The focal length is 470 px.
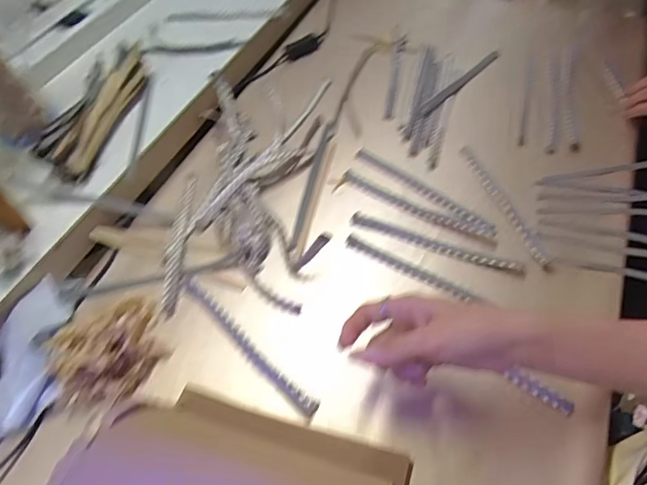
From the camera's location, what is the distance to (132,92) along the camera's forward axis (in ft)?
2.08

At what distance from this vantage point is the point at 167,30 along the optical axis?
76.5cm

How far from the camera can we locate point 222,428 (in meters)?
0.39

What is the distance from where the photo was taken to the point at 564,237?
0.48 metres

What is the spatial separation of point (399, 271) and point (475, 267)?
0.08 meters

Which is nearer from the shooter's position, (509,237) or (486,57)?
(509,237)

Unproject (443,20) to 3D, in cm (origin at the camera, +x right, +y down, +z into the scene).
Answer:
(22.3, -41.0, 84.5)

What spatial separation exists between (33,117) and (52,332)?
0.28 meters

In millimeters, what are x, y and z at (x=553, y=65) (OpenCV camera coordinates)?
(321, -248, 623)

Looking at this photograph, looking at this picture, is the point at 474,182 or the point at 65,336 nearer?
the point at 65,336

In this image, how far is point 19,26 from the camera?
764 millimetres

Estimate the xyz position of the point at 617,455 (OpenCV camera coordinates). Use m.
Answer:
(0.260, 0.188, 0.386)

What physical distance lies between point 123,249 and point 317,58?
400mm

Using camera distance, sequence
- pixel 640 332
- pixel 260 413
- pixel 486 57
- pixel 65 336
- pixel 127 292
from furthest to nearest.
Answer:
pixel 486 57 → pixel 127 292 → pixel 65 336 → pixel 260 413 → pixel 640 332

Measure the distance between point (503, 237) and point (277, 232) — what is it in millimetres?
247

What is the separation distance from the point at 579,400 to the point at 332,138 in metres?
0.40

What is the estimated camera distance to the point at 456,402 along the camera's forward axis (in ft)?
1.33

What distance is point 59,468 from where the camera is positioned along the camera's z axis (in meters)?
0.30

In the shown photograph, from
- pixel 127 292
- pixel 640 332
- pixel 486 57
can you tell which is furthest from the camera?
pixel 486 57

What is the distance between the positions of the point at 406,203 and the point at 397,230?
3.9 cm

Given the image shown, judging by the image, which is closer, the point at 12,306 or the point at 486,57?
the point at 12,306

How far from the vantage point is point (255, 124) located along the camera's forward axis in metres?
0.65

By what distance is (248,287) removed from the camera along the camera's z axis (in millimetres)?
496
